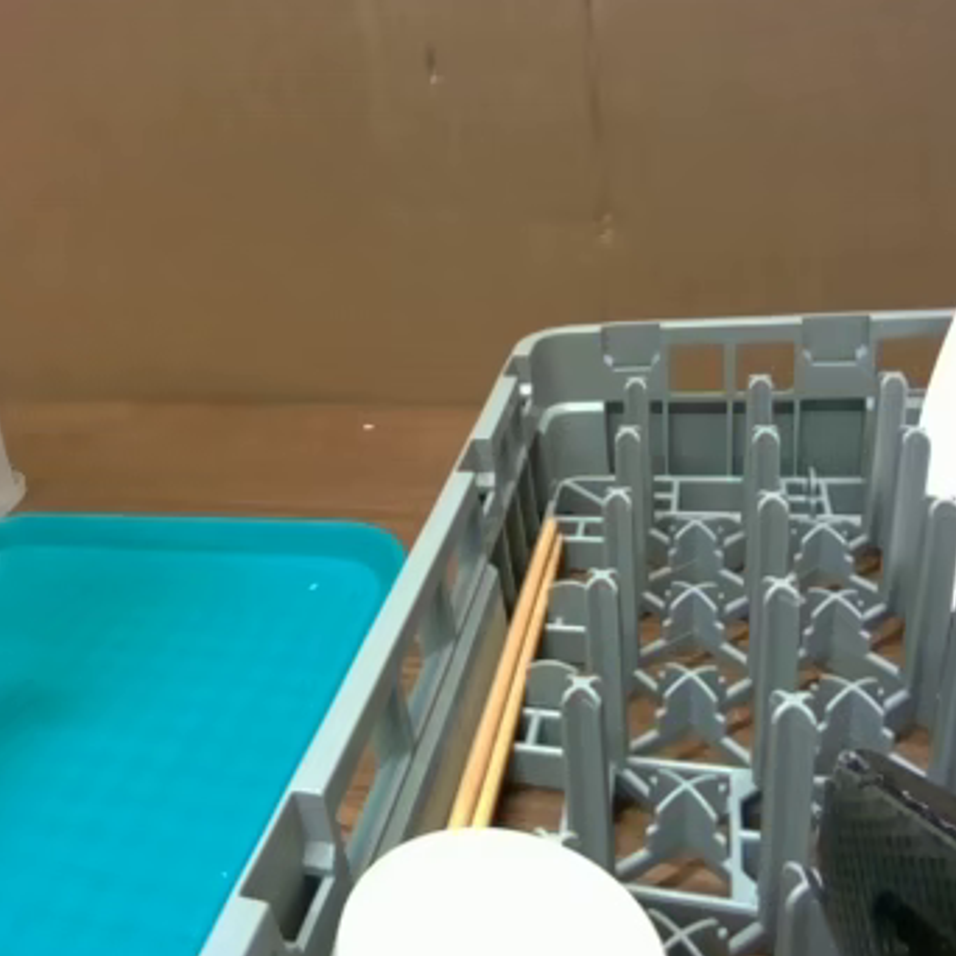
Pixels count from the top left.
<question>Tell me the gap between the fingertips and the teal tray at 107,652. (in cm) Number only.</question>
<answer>38.1</answer>
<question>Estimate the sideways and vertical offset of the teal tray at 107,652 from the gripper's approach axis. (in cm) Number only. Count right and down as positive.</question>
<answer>[-13.8, 19.9]</answer>
